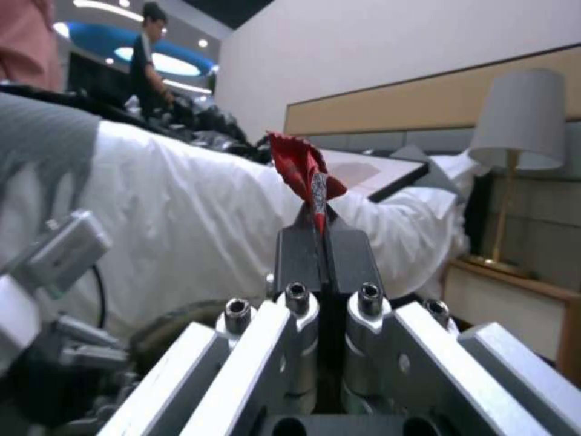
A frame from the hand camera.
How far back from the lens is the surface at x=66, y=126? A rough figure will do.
Along the camera's viewing axis, the surface at x=66, y=126 is 0.45 m out.

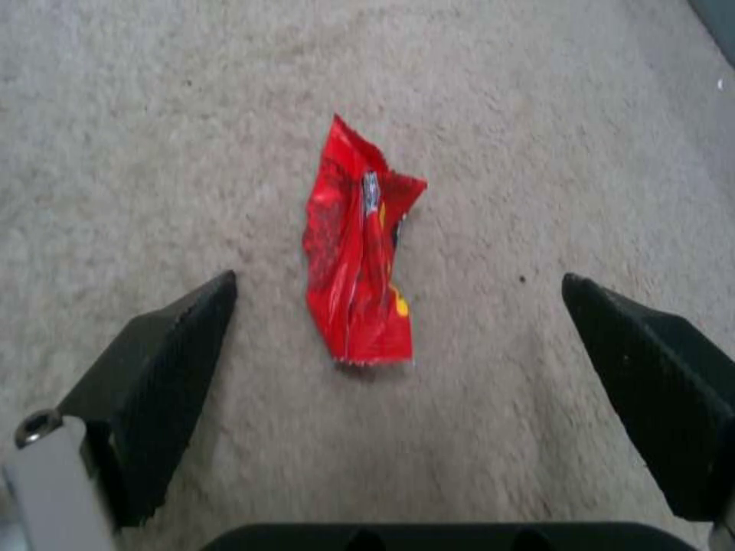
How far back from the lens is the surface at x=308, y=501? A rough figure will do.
Along the camera's viewing axis, the surface at x=308, y=501 is 0.11 m out.

